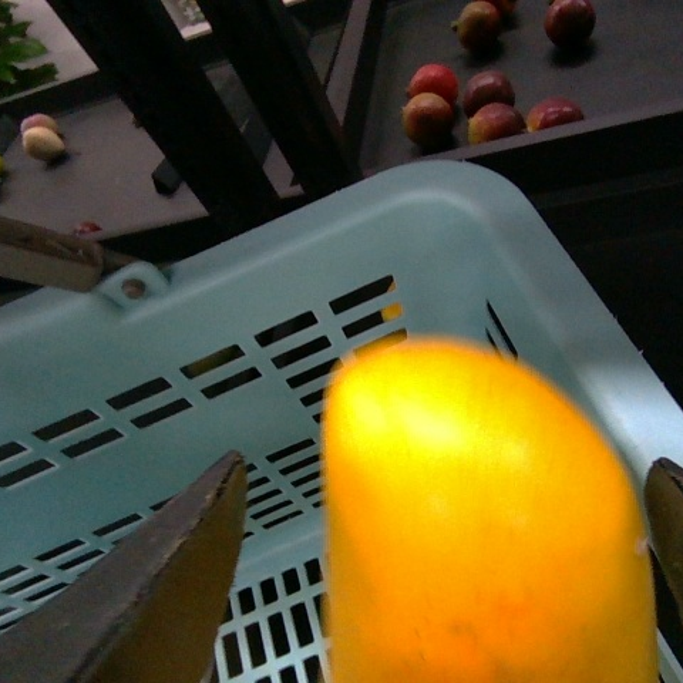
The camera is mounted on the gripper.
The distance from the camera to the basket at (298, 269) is 7.6 inches.
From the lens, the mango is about 3.4 inches away.
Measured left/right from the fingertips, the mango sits 0.2 inches to the right.
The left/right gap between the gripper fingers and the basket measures 1.7 inches to the left.
